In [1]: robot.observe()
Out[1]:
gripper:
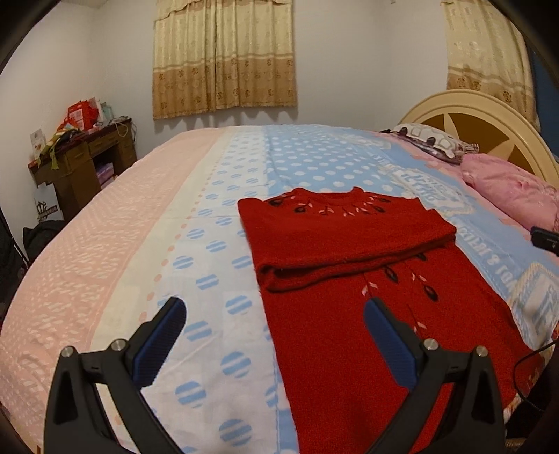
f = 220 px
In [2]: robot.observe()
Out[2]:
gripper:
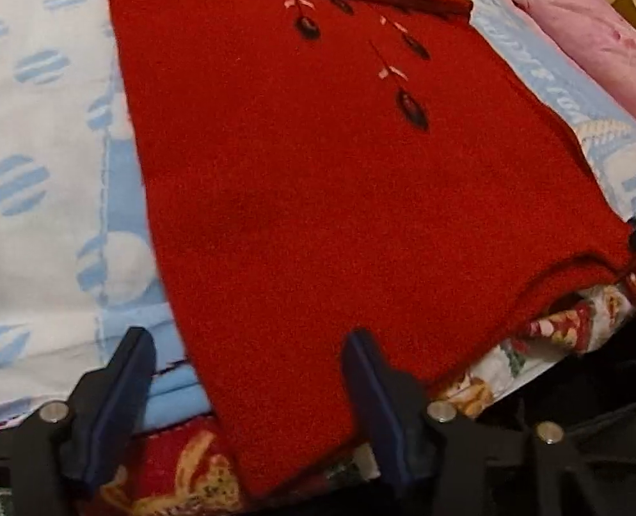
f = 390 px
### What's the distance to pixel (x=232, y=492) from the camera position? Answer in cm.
around 9.7 centimetres

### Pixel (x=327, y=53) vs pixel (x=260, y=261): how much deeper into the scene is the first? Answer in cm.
around 6.9 centimetres

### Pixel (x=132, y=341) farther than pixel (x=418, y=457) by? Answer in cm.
around 2.0 centimetres

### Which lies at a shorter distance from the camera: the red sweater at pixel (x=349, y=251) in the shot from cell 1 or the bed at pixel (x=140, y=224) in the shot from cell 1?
the red sweater

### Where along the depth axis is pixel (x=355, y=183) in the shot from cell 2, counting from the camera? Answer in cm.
around 15.5 centimetres

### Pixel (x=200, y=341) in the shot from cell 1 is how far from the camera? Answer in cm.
around 18.0 centimetres

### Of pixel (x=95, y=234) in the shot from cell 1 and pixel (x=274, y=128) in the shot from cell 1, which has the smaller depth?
pixel (x=95, y=234) in the shot from cell 1

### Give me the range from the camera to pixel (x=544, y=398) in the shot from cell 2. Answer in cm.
around 17.3 centimetres

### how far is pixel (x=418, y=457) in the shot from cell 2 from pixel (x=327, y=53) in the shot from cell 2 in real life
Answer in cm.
around 19.7 centimetres

